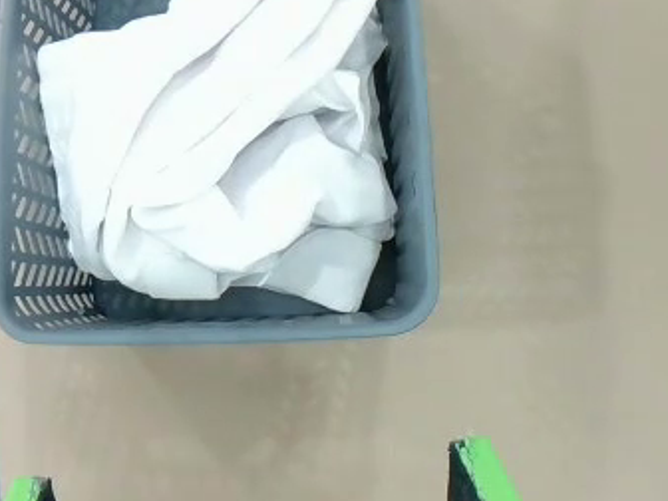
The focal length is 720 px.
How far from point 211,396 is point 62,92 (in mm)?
214

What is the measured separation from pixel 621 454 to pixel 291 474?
22.3 centimetres

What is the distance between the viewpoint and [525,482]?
0.448m

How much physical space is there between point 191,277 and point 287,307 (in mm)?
97

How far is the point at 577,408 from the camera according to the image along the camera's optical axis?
1.479 ft

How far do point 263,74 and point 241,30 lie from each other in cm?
2.6

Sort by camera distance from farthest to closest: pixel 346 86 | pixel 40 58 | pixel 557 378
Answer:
pixel 557 378
pixel 40 58
pixel 346 86

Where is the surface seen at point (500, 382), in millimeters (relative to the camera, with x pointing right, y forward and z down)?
(109, 454, 85)

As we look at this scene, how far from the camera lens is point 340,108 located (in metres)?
0.364

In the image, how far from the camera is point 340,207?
0.378 metres

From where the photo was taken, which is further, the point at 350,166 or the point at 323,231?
the point at 323,231

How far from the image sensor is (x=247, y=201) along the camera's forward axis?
362 mm

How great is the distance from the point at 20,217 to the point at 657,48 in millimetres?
437

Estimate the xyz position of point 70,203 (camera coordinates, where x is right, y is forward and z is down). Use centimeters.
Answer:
(-15.1, 39.5, -2.7)

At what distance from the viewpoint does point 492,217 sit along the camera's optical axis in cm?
46.3

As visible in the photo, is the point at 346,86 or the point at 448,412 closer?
the point at 346,86

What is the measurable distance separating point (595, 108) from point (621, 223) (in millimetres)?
80

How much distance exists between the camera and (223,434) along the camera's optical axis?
45.6cm

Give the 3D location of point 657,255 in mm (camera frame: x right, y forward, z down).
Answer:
(221, 457, 3)

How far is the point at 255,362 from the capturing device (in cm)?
45.9

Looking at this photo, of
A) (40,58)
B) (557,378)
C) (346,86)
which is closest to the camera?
(346,86)

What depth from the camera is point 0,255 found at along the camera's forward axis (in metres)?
0.343

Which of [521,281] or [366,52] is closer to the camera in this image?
[366,52]
